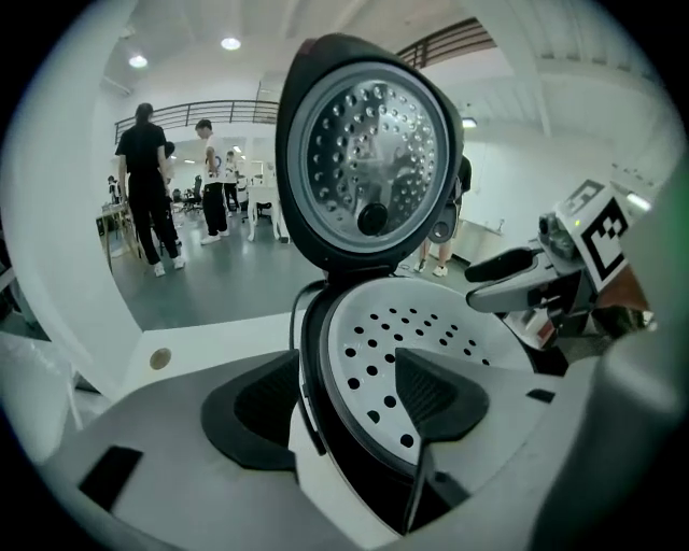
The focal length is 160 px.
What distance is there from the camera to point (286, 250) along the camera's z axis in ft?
6.772

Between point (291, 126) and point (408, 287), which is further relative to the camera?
point (408, 287)

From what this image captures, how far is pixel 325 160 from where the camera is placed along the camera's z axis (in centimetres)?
13.9

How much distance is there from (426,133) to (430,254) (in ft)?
8.964

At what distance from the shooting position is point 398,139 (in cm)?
15.5

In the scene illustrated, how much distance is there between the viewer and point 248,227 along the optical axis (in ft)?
8.607

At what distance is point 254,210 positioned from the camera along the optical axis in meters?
2.132

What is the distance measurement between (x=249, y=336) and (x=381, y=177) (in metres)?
0.402

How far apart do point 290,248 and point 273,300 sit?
1021 millimetres

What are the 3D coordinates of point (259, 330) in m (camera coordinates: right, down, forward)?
(-0.207, 0.137, 0.345)

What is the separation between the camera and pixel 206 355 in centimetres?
25.3

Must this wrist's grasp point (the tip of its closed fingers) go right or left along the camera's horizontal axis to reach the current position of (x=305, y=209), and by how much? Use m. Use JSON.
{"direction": "left", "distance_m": 0.050}

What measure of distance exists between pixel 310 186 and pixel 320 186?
1.1 centimetres

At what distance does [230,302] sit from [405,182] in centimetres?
147.0

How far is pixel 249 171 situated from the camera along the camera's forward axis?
10.258ft

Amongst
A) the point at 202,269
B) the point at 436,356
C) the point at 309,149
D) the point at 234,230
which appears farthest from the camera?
the point at 234,230

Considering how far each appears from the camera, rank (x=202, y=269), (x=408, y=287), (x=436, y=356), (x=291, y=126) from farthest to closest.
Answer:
(x=202, y=269), (x=408, y=287), (x=291, y=126), (x=436, y=356)

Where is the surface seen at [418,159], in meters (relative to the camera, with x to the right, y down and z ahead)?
(0.095, -0.153, 0.182)

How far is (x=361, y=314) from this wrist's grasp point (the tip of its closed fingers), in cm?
4.1

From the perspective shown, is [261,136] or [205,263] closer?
[205,263]

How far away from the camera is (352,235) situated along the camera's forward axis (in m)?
0.206

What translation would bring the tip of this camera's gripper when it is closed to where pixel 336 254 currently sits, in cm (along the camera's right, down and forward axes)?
(-2.1, -7.6, 8.6)

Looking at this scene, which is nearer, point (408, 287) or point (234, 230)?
point (408, 287)

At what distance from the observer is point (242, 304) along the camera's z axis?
118.4 centimetres

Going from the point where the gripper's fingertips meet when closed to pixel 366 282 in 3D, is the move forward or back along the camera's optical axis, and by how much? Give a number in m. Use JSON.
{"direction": "forward", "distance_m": 0.060}

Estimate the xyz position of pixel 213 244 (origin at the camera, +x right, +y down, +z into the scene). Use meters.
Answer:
(-1.905, -0.405, 1.912)

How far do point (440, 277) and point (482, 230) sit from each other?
42.73 inches
